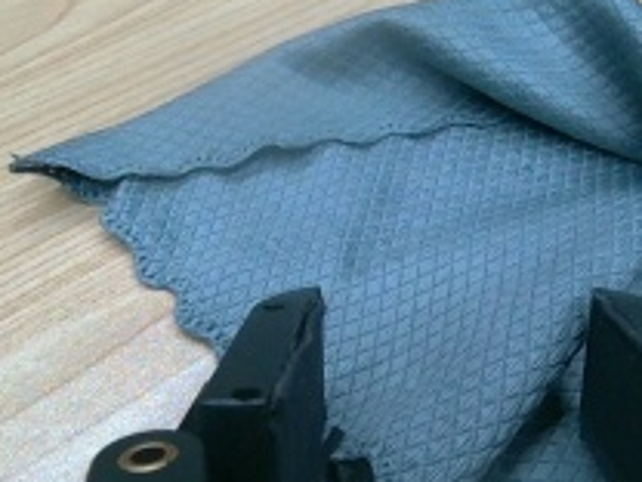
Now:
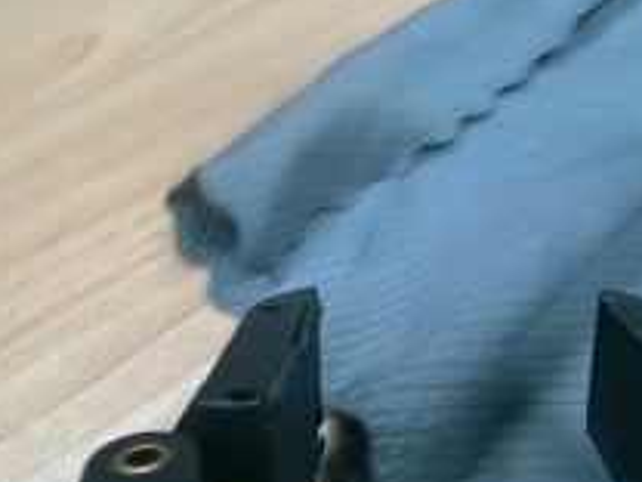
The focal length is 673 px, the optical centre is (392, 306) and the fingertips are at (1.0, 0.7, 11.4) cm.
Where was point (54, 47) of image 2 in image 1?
[31, 1]
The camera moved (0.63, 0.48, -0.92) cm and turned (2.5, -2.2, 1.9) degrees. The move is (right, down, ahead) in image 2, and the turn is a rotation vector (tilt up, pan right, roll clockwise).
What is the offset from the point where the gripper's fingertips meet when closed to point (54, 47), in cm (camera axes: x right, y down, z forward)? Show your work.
Same point in image 1: (31, 1)
Lens distortion: small
Corrected for the turn = (31, 1) rotated by (-2.5, 2.2, -1.9) degrees = (61, 52)
Shift in x = 61 - 54 = 7 px, too small to triangulate
Depth by eye ≈ 18.3 cm
Right of the camera = (x - centre x) · depth / focal length = (54 - 392) · 18.3 / 673 = -9.2 cm
Down from the camera = (y - centre y) · depth / focal length = (47 - 306) · 18.3 / 673 = -7.0 cm
From the fingertips = (right, down, depth) - fingertips = (-9.2, -7.0, 18.3) - (1.0, 0.7, 11.4) = (-10.2, -7.7, 6.9) cm
Would closing now pinch that exact spot? no
